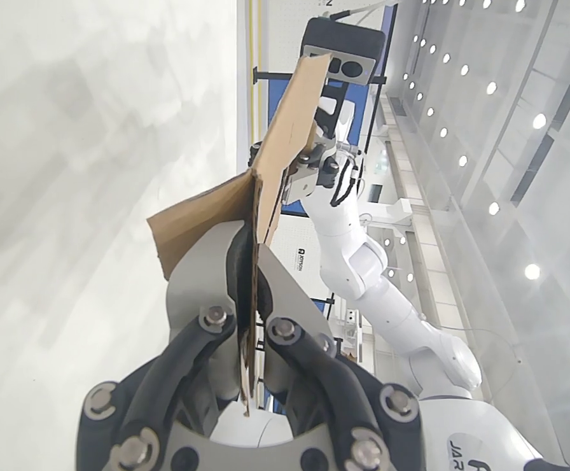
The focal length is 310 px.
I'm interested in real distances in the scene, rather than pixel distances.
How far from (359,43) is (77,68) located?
0.721 feet

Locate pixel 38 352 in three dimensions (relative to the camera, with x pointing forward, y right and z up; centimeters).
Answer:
(20.5, -18.7, -8.9)

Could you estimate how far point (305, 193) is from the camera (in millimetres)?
268

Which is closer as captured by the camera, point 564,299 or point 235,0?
point 235,0

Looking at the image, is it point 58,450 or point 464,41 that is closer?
point 58,450

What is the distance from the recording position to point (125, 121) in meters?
0.28

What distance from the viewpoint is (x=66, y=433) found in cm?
24.3

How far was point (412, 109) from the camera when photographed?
7696mm

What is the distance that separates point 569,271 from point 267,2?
4.55 m

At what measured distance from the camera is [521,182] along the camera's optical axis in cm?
475.8

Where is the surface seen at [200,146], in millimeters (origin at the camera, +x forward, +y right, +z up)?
(473, -132, 141)

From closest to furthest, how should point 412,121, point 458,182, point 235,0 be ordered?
point 235,0 → point 458,182 → point 412,121

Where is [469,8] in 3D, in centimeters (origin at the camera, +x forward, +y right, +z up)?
(608.5, 358.6, 439.1)

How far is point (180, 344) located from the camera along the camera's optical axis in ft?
0.25

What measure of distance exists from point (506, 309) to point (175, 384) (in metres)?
5.78

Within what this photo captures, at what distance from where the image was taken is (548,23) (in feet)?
14.46

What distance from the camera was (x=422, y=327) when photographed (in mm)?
629

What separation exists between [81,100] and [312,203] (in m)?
0.33

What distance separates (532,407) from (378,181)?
470.1cm

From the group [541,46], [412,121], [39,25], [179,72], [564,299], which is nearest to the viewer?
[39,25]

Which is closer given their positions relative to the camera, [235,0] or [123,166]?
[123,166]

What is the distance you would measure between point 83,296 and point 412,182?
7.42 metres

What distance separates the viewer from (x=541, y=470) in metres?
0.42
